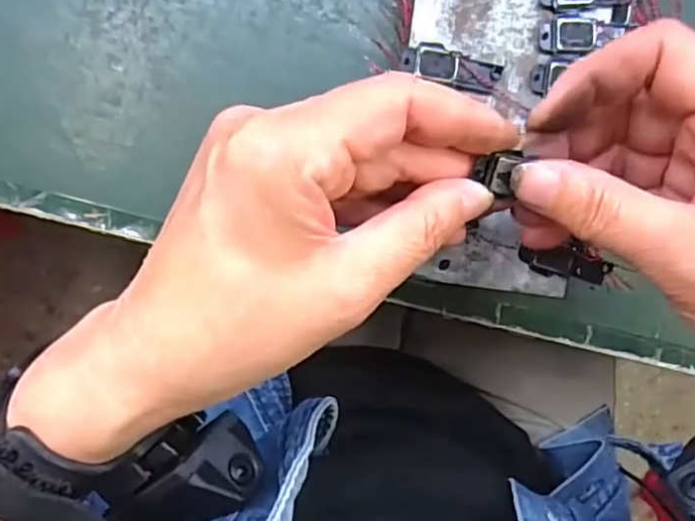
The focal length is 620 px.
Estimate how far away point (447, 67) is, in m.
0.248
